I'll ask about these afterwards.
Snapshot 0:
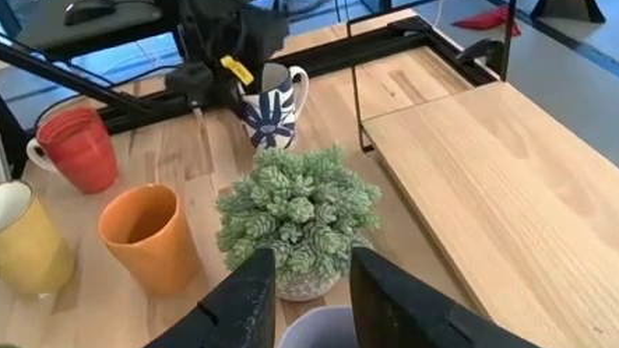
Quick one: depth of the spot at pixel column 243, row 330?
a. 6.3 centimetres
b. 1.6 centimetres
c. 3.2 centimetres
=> a
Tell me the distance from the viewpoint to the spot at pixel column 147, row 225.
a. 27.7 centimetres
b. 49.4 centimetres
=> b
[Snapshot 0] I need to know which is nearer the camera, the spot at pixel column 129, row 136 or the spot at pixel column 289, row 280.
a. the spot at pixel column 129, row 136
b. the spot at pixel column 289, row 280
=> b
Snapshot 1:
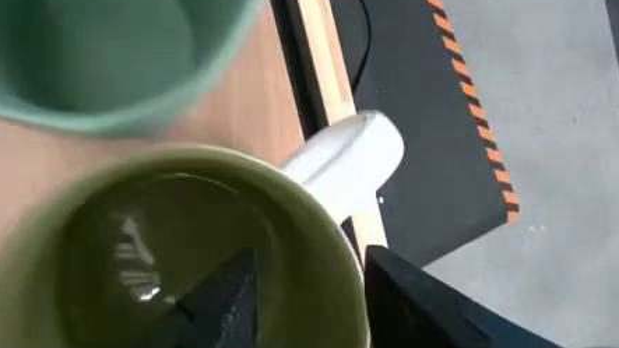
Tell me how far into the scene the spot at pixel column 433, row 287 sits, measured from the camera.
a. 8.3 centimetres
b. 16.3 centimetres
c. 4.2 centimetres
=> a
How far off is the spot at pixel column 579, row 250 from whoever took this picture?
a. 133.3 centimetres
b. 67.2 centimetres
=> a
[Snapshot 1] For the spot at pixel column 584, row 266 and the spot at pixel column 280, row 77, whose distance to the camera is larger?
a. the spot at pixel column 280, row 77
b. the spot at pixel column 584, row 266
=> b
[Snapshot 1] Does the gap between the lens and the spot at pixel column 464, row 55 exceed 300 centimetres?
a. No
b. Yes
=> a
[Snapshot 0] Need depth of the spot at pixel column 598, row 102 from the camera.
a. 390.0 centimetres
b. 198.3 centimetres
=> b
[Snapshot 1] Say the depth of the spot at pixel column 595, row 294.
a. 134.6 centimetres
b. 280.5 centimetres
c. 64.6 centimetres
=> a
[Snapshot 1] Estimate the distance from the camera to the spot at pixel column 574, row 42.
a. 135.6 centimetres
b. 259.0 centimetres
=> a
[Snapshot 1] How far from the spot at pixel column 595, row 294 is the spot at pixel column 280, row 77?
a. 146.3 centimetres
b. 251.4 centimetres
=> a
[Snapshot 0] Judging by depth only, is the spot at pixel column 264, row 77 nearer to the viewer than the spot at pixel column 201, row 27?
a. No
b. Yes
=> a
